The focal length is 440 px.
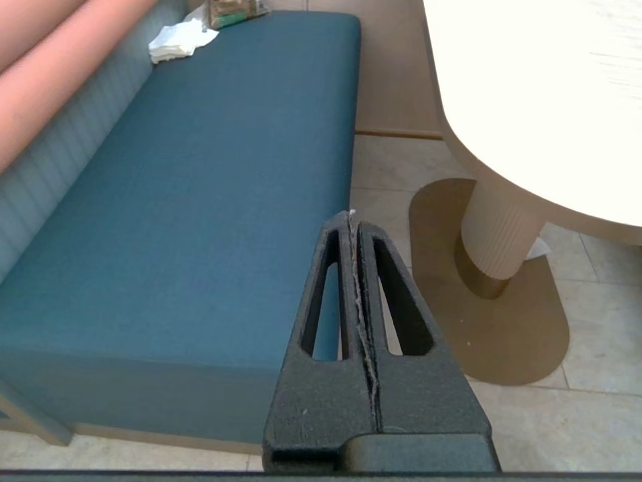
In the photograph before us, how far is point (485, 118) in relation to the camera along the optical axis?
1.323 feet

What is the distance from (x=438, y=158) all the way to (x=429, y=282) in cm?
53.8

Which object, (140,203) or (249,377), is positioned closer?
(249,377)

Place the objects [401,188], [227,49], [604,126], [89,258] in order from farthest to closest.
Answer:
[401,188], [227,49], [89,258], [604,126]

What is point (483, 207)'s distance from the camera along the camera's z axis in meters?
0.99

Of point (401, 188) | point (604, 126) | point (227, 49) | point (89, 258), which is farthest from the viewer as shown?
point (401, 188)

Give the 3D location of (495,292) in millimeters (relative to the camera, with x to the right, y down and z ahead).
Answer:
(443, 135, 1129)

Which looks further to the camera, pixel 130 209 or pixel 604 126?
pixel 130 209

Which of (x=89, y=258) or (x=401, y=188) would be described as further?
(x=401, y=188)

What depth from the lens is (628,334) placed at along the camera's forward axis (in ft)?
3.62

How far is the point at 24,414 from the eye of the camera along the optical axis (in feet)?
2.12

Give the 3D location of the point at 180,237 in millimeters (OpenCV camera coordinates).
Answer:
(-205, -4, 627)

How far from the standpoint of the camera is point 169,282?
571 millimetres

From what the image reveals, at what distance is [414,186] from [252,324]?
1.02 m

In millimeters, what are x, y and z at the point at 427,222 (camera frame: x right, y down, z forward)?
(316, -53, 1324)

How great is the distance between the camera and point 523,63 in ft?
1.60

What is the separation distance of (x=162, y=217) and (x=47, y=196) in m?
0.19

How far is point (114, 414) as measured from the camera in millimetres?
671

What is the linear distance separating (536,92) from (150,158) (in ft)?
1.97

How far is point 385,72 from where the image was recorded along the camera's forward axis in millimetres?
1439

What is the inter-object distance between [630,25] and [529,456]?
0.79m

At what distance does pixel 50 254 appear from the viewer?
1.972 ft

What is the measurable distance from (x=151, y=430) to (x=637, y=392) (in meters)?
1.05
